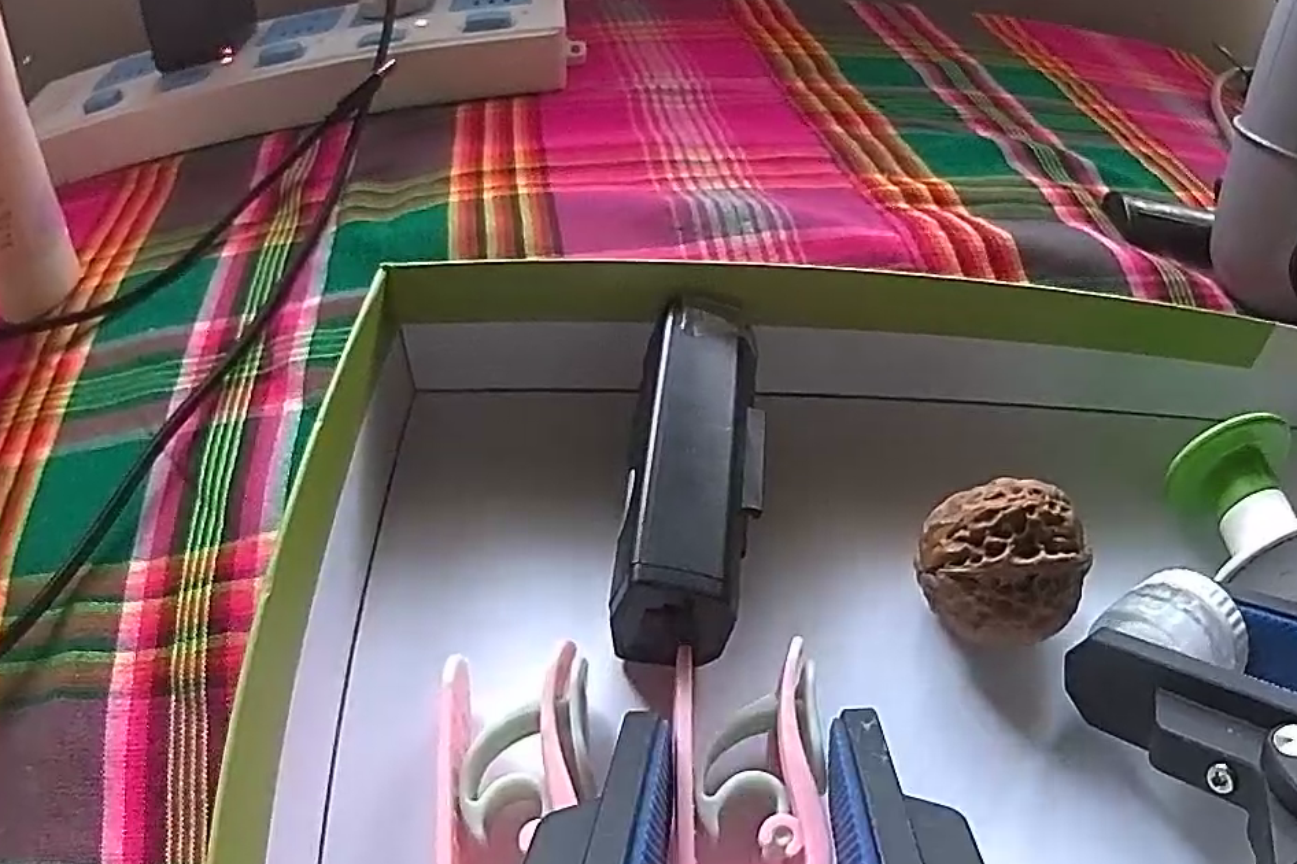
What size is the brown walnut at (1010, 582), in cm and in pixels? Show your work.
Physical size ≈ 2.8 cm
Edge pixels: (979, 486), (1029, 641)
Apparent size = √((1029 − 979)² + (641 − 486)²) = 163 px
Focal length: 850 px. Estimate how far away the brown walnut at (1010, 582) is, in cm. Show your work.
Distance from the camera = focal length × physical size ÷ apparent size = 850 × 2.8 ÷ 163 = 14.6 cm
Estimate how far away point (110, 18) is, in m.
0.301
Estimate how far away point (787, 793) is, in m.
0.114
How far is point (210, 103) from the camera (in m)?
0.239
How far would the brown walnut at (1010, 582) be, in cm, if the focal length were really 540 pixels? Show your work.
Distance from the camera = focal length × physical size ÷ apparent size = 540 × 2.8 ÷ 163 = 9.3 cm
